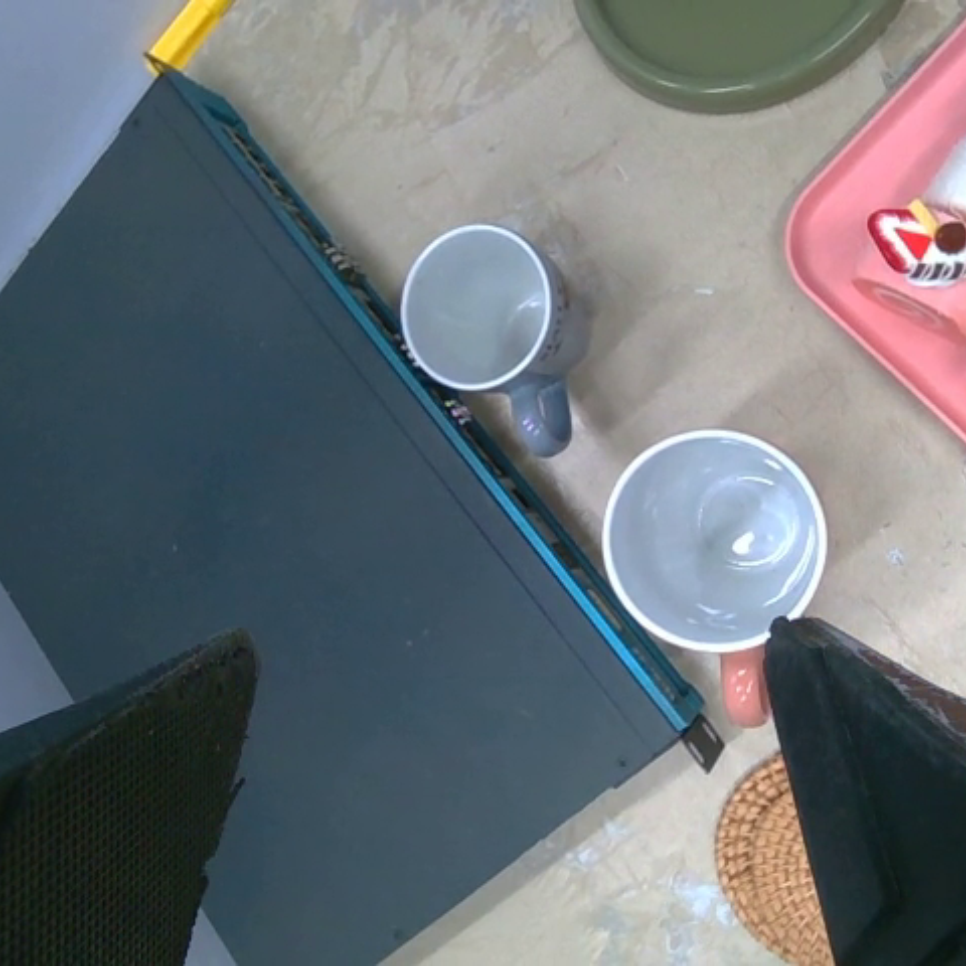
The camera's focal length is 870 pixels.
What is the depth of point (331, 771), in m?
0.442
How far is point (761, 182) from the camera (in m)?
0.404
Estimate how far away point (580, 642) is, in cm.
39.5
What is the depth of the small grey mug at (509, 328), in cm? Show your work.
Actual size ~ 6.4 cm
Opposite edges: (462, 392), (556, 266)
Size in the image = sqrt((556 - 462)**2 + (392 - 266)**2) = 157 px
Depth = focal length * actual size / size in the image = 870 * 6.4 / 157 = 35.5 cm
